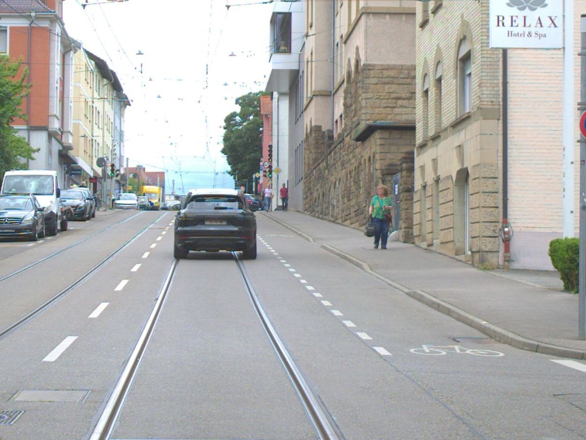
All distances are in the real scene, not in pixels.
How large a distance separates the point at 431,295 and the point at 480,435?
634 inches

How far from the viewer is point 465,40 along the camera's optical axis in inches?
1548

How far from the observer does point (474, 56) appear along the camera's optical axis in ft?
124

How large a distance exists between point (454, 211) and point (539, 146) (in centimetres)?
571

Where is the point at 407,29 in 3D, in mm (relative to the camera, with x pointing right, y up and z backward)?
(4208, 6942, -60718)

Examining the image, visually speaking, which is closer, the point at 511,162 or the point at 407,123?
the point at 511,162

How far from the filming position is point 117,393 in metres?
12.9

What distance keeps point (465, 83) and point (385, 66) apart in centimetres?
2143

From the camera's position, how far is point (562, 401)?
13.0 metres

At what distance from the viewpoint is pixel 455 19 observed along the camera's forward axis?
1607 inches

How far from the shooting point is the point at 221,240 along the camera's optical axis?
3855cm

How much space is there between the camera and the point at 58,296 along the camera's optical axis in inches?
1009

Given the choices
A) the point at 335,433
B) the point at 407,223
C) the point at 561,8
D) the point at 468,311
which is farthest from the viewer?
the point at 407,223

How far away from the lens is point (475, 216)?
38497 mm

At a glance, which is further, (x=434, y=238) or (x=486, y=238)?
(x=434, y=238)

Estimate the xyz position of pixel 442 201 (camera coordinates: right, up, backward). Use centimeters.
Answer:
(385, 46, -4258)

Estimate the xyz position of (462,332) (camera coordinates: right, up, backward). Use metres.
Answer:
(2.10, -1.39, -20.56)

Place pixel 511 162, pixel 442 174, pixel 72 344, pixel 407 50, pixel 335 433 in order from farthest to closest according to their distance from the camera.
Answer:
pixel 407 50, pixel 442 174, pixel 511 162, pixel 72 344, pixel 335 433

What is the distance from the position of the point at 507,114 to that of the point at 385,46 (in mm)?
26085

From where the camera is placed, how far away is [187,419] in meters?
11.4

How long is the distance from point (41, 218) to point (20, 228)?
762 mm

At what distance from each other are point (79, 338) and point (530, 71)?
744 inches
